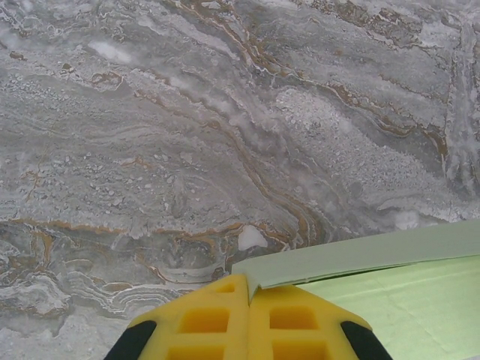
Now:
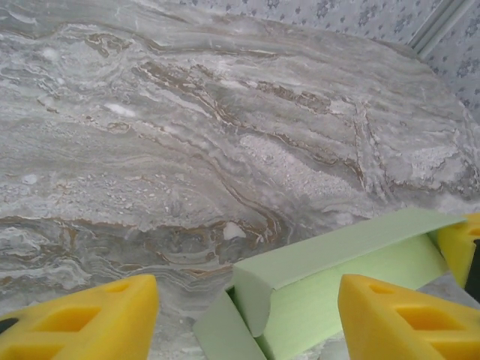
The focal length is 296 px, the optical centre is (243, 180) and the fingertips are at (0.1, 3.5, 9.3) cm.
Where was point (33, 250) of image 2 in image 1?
[1, 263]
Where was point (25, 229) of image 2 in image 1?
out of view
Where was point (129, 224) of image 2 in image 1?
[117, 228]
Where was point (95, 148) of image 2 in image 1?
[76, 115]
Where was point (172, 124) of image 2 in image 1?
[181, 73]
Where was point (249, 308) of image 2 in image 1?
out of view
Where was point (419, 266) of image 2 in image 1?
out of view
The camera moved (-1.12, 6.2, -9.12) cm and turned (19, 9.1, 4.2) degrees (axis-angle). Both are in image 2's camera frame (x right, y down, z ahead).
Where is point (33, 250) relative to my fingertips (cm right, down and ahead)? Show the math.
Same point in image 1: (1, 263)
Lens distortion: small
Corrected for the turn = (1, 263) rotated by (-19, -9.1, -4.2) degrees = (-142, 444)
Shift in y = 444 - 250 = 194 px
Pixels from centre = 444 - 180 = 264 px
Depth = (focal length · move down - pixels from centre · move ahead) / shift = (296 · 6.2 - 264 · (-9.12)) / 194 = (1835.2 - (-2407.68)) / 194 = 4242.88 / 194 = 21.9 cm
Right of the camera ≈ -15.8 cm
Down from the camera ≈ 5.2 cm
From the fingertips = (right, down, depth) - fingertips = (-15.8, 5.2, 21.9) - (0.1, 3.5, 9.3) = (-15.9, 1.7, 12.6) cm
Would closing now pinch that exact spot? no
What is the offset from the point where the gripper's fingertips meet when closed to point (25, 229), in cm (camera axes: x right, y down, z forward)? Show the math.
Same point in image 1: out of view, so can't triangulate
Depth by eye ≈ 22.3 cm
Right of the camera ≈ -16.7 cm
Down from the camera ≈ 3.8 cm
From the fingertips = (right, down, depth) - fingertips = (-16.7, 3.8, 22.3) - (0.1, 3.5, 9.3) = (-16.8, 0.3, 13.0) cm
Would closing now pinch that exact spot? no
